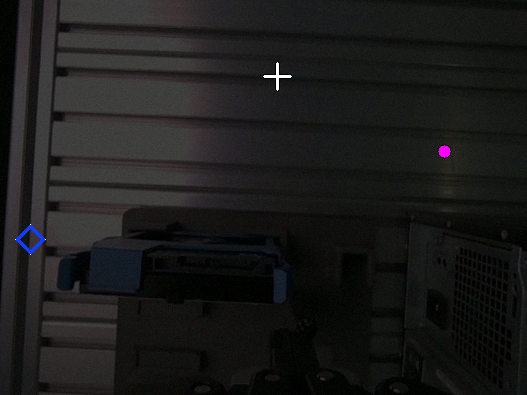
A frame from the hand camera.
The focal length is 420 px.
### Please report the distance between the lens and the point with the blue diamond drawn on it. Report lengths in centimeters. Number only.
37.0

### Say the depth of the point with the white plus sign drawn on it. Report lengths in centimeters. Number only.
36.7

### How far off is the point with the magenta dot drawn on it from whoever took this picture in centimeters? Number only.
36.9

